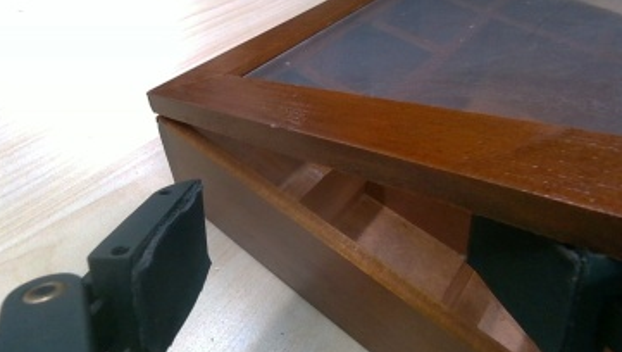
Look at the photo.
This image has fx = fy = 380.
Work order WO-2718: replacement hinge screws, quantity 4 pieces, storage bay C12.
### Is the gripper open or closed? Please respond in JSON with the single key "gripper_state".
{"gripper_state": "open"}

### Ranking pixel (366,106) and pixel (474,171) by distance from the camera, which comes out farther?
Pixel (366,106).

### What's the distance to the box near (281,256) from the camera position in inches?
6 inches.

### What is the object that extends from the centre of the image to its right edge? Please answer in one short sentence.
It is a brown wooden box with a transparent panel in its lid.

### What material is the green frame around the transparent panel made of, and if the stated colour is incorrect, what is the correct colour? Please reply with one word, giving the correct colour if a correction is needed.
Brown

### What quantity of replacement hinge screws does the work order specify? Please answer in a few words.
4 pieces

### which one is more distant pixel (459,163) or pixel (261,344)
Pixel (261,344).

